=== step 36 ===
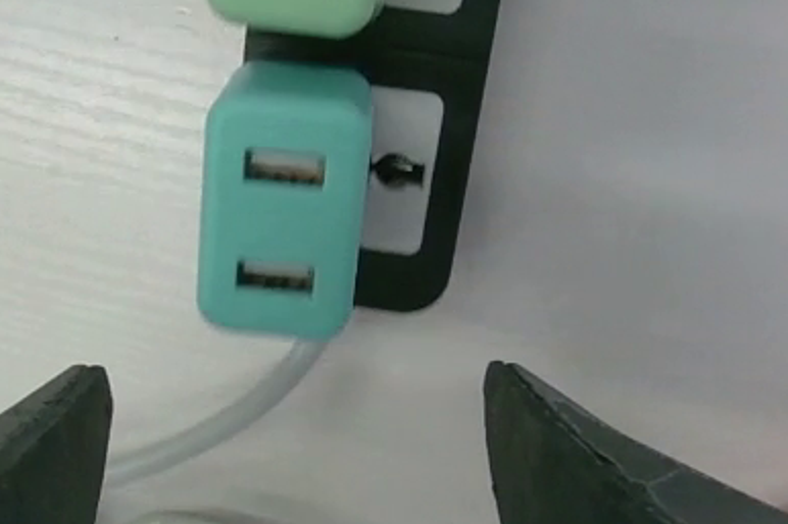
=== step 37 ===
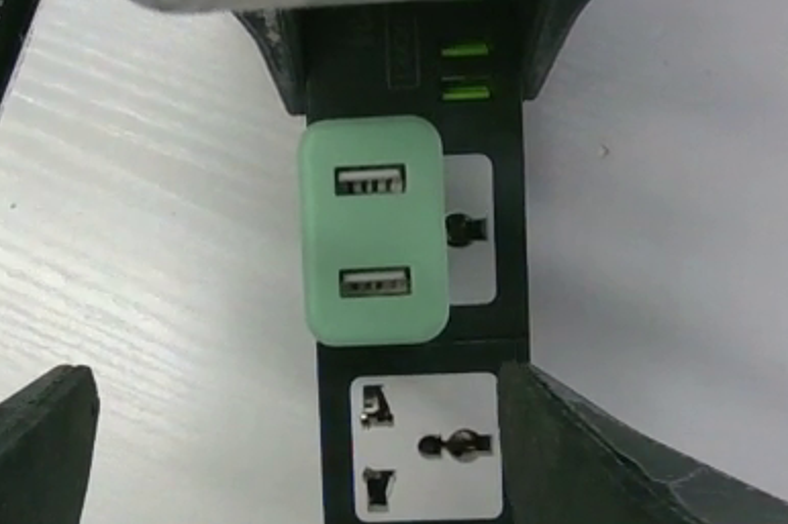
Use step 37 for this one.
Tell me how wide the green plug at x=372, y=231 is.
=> 25 millimeters wide.
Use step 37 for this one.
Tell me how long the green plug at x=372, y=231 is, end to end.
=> close to 40 millimeters
